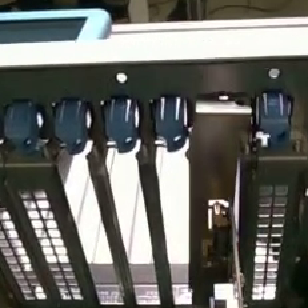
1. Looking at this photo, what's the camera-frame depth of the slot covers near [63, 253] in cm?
25.5 cm
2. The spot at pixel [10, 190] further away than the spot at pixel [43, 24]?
No
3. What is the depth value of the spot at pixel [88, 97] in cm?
21.8 cm
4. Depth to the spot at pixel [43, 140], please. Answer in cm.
22.5 cm
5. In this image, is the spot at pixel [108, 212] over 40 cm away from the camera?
No
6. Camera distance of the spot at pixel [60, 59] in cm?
19.5 cm
